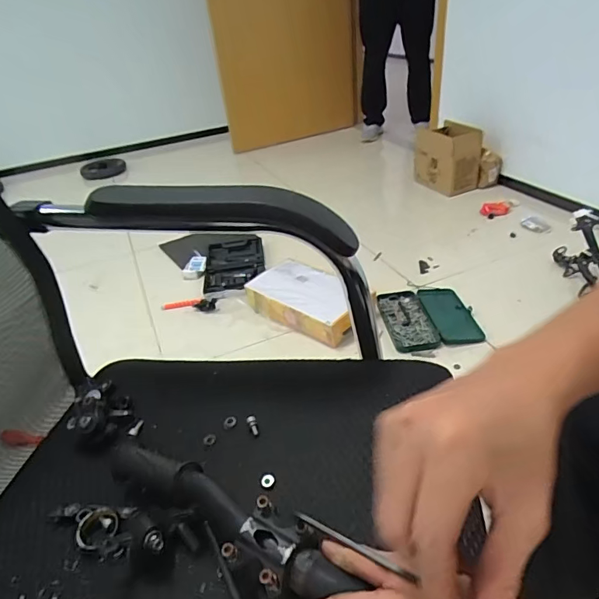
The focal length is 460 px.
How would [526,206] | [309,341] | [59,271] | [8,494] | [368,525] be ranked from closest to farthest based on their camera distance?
1. [368,525]
2. [8,494]
3. [309,341]
4. [59,271]
5. [526,206]

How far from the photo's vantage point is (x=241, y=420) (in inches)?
18.28

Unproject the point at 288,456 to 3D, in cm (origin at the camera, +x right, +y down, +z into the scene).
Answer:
(-1.0, 14.7, 42.7)

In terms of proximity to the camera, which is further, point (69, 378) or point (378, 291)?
point (378, 291)

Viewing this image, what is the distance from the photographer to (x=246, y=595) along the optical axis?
0.32 metres

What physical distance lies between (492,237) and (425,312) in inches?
22.37

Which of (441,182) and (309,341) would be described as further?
(441,182)

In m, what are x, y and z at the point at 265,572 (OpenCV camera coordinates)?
(-0.019, 0.157, 0.262)

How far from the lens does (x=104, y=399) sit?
485mm

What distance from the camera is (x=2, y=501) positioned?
0.44m

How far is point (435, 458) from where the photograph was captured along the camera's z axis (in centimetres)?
19.4

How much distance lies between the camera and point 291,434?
44.4 centimetres

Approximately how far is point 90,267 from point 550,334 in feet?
5.30

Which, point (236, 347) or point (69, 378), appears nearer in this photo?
point (69, 378)

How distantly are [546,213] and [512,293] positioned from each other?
53.4cm

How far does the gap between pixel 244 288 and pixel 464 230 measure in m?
0.89

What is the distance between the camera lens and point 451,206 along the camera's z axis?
1915 mm

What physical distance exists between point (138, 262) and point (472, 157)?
56.85 inches

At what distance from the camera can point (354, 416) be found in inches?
17.63

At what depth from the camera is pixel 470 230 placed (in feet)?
5.64

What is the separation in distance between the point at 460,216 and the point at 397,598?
5.847 ft

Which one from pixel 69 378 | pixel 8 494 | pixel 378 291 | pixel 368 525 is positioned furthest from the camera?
pixel 378 291

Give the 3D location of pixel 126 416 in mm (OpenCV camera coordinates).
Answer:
(-183, 124, 483)
